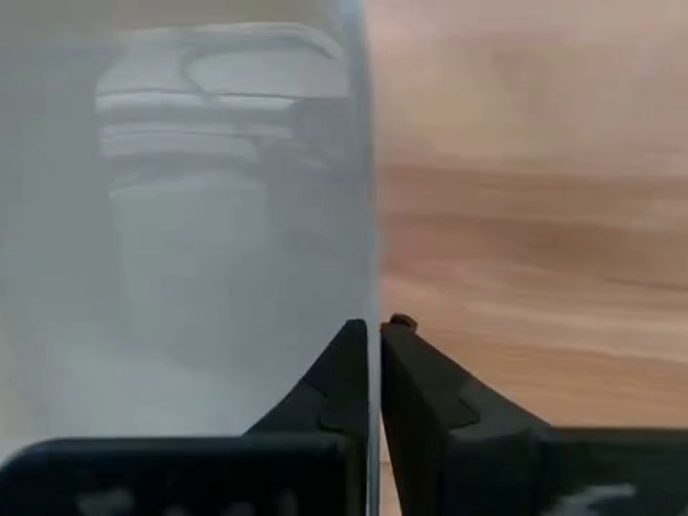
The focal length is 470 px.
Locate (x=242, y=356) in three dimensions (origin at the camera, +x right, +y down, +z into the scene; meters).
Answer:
(-0.039, 0.038, 0.177)

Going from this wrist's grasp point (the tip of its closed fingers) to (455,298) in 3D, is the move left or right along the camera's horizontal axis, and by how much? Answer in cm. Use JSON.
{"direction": "right", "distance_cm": 2.8}

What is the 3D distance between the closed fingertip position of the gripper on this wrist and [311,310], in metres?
0.06

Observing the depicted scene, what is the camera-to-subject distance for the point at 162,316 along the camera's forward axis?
185 millimetres

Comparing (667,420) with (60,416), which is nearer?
(667,420)

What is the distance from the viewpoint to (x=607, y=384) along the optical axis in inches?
5.48

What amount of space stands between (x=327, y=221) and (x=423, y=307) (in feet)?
0.14

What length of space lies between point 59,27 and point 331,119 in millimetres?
121

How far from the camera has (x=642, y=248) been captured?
0.429ft

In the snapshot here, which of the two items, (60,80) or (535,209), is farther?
(60,80)

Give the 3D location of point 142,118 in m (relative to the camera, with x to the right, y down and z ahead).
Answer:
(-0.077, -0.053, 0.174)

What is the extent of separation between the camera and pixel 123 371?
19.3 centimetres

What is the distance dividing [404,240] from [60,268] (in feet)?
0.49

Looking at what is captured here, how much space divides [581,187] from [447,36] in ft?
0.19

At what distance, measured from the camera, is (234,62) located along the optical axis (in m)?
0.16

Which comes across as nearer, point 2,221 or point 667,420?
point 667,420

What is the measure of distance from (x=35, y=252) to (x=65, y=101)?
68 mm

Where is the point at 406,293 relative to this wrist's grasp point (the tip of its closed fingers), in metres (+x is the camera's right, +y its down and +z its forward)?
(0.013, -0.007, 0.045)

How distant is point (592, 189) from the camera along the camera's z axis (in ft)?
0.43

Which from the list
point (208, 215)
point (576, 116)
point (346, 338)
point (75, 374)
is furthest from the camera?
point (75, 374)

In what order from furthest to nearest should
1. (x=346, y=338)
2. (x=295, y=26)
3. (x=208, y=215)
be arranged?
(x=208, y=215)
(x=295, y=26)
(x=346, y=338)

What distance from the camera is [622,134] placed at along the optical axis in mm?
128

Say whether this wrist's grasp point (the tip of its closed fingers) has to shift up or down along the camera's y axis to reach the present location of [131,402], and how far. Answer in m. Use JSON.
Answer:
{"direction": "down", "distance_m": 0.042}

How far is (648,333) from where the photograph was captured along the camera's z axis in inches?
5.25

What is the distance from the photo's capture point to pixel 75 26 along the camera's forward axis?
178mm

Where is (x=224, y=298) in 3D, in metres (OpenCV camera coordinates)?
(-0.046, 0.016, 0.176)

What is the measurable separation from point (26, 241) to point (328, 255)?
0.14 meters
